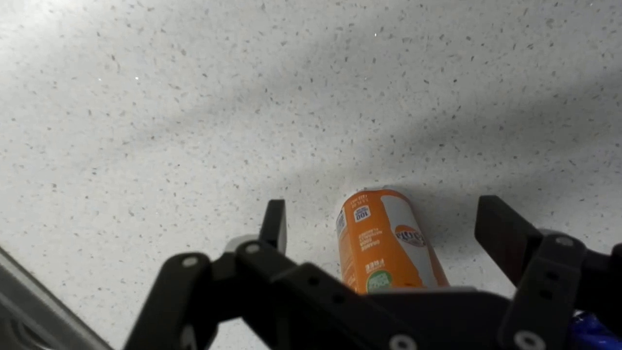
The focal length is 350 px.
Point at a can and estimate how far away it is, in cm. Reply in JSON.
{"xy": [381, 238], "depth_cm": 19.6}
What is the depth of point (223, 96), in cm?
21.8
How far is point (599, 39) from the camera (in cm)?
20.7
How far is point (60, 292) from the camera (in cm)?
28.7
